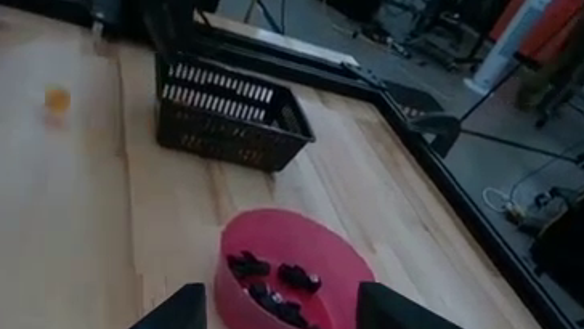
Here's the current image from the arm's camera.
| fingertip distance (the pink bowl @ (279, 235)) (m) | 0.30 |
